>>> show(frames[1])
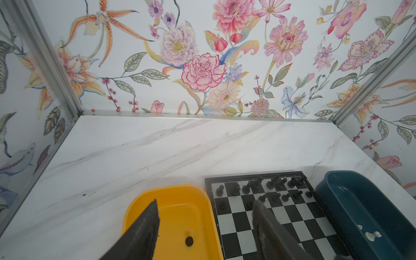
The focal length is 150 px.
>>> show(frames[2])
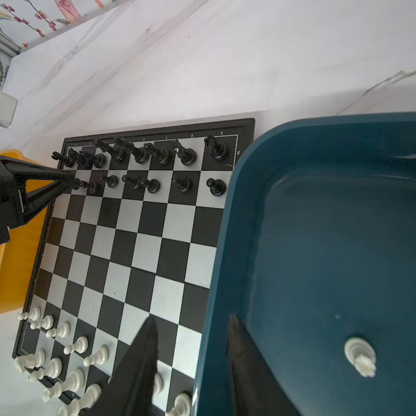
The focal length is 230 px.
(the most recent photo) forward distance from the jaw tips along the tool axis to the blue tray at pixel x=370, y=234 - 8.5 centimetres
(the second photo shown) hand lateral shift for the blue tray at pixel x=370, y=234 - right: 14.1 centimetres
